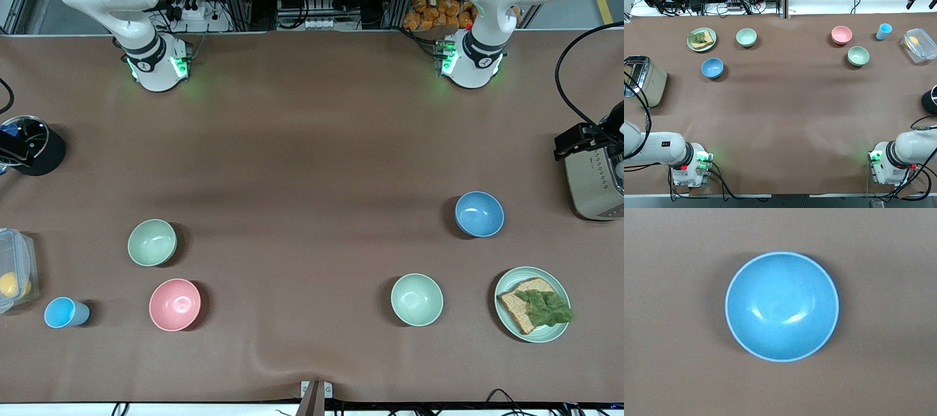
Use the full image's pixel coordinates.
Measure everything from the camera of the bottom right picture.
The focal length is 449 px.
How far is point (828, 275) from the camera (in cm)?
54.3
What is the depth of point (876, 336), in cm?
59.6
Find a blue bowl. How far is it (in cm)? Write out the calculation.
Location: (782, 307)
Edge pixels: (725, 307), (840, 307)
Span in pixels = 840 - 725 = 115 px
Real span: about 14.2 cm
Depth = focal length * real span / span in pixels = 449 * 14.2 / 115 = 55.4 cm
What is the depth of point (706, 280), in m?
0.588
